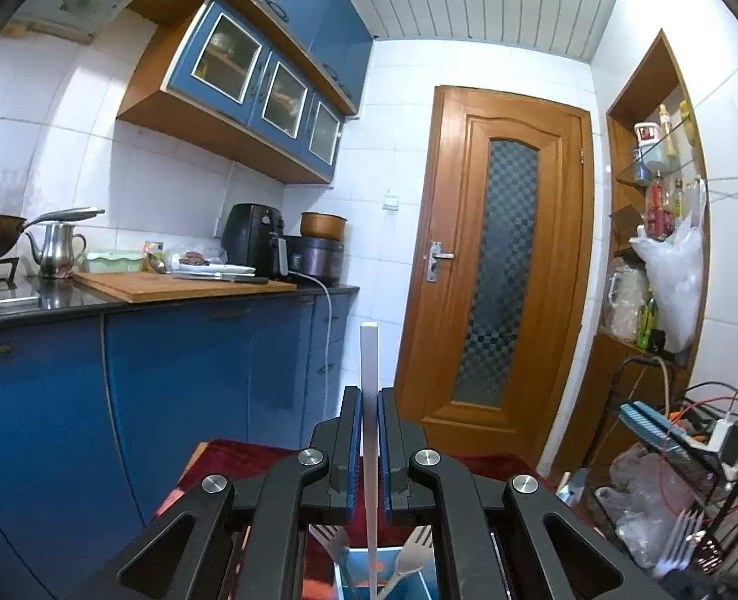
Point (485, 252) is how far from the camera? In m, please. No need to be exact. The camera is 1.3 m from point (485, 252).
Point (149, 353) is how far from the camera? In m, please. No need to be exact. The camera is 0.5 m from point (149, 353).
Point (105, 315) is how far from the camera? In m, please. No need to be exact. The camera is 0.4 m from point (105, 315).
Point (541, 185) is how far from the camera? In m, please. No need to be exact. The camera is 1.3 m from point (541, 185).
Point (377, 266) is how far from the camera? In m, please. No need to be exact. The camera is 1.6 m from point (377, 266).
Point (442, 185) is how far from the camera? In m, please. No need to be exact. The camera is 1.3 m from point (442, 185).
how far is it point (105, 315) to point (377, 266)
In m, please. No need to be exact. Best guess: 1.3 m.
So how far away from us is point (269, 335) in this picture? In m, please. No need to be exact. Its depth is about 1.0 m.
